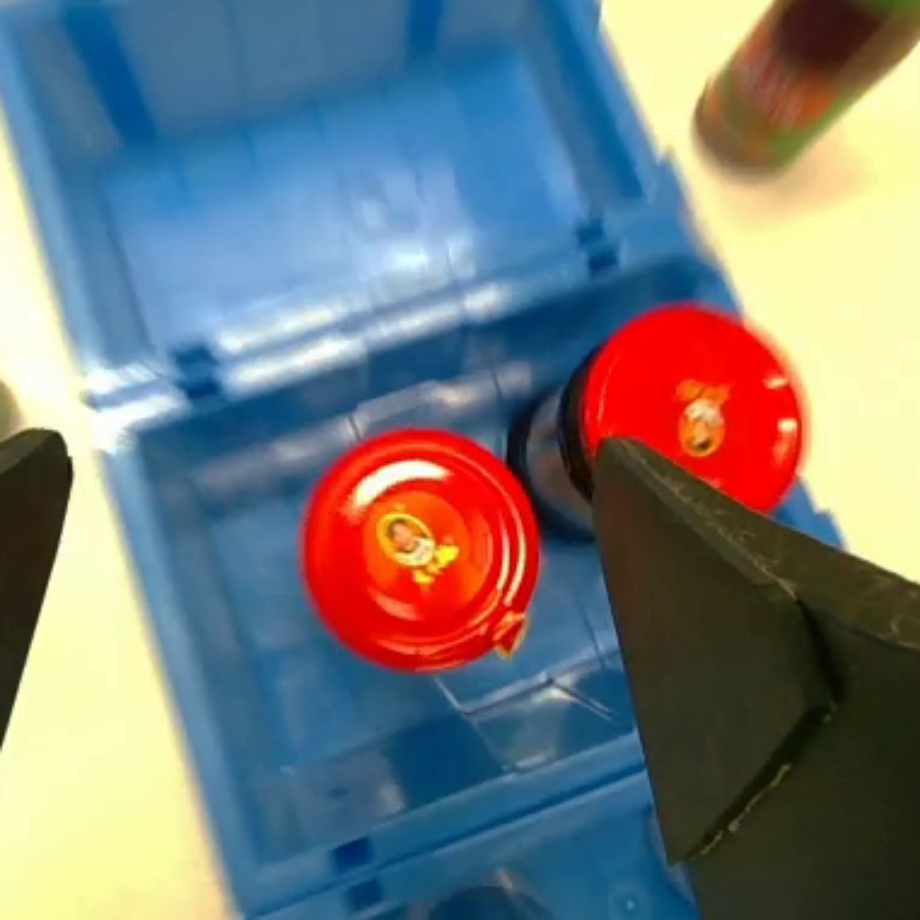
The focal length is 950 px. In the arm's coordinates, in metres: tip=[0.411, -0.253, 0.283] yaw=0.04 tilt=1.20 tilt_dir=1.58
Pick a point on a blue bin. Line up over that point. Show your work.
Blue bin: pixel (353, 189)
Going straight down, the gripper lands at: (315, 541)
Offset right in the picture ≈ 0.016 m
Offset up in the picture ≈ 0.173 m
Picture right, in the arm's axes = (cos(yaw), sin(yaw)) = (cos(0.04), sin(0.04)) = (0.999, 0.040)
Picture up, in the arm's axes = (-sin(yaw), cos(yaw)) = (-0.040, 0.999)
Move = offset right × picture right + offset up × picture up = 0.016 × (0.999, 0.040) + 0.173 × (-0.040, 0.999) = (0.009, 0.173) m
Goal = tip + move = (0.411, -0.253) + (0.009, 0.173) = (0.420, -0.080) m
Distance to move = √(0.009² + 0.173²) = 0.173 m
Already lined up (within 0.02 m)? 0.173 ≥ 0.02, so no
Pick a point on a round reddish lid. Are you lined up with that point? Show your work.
Round reddish lid: pixel (421, 532)
Going straight down, the gripper lands at: (315, 541)
Offset right in the picture ≈ 0.029 m
Offset up in the picture ≈ 0.003 m
Picture right, in the arm's axes = (cos(yaw), sin(yaw)) = (cos(0.04), sin(0.04)) = (0.999, 0.040)
Picture up, in the arm's axes = (-sin(yaw), cos(yaw)) = (-0.040, 0.999)
Move = offset right × picture right + offset up × picture up = 0.029 × (0.999, 0.040) + 0.003 × (-0.040, 0.999) = (0.029, 0.004) m
Goal = tip + move = (0.411, -0.253) + (0.029, 0.004) = (0.440, -0.249) m
Distance to move = √(0.029² + 0.004²) = 0.029 m
Lined up (within 0.02 m)? 0.029 ≥ 0.02, so no
